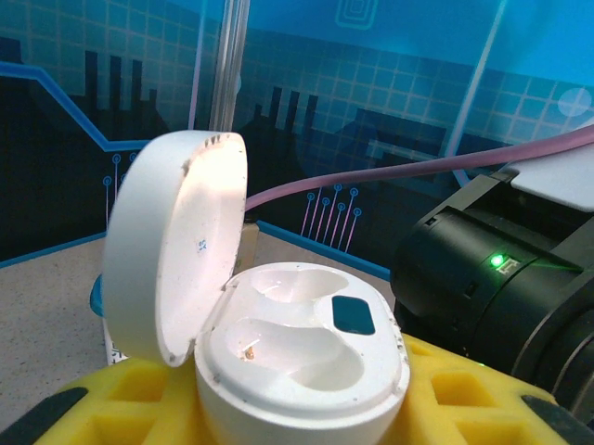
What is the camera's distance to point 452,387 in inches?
2.65

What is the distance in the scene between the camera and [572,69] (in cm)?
56.2

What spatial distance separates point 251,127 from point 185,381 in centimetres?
80.8

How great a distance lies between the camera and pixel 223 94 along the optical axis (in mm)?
810

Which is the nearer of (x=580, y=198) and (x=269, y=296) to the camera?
(x=269, y=296)

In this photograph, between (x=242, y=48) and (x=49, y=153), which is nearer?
(x=49, y=153)

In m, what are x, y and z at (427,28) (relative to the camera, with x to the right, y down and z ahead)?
(0.231, -0.343, 0.632)

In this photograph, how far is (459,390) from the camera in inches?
2.63

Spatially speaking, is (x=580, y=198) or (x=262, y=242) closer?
(x=580, y=198)

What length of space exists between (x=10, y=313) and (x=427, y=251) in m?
0.47

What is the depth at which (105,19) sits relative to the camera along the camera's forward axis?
0.55 m

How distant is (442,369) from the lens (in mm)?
68

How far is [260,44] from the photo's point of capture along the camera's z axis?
771 millimetres

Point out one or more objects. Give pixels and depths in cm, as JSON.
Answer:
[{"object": "round white plastic charging case", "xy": [306, 348], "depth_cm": 6.5}]

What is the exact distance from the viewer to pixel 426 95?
65.9cm

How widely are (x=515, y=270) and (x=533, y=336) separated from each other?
2.4 cm

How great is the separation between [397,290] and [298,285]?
0.09 meters

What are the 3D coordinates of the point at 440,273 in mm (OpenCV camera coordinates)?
(58, 21, 146)
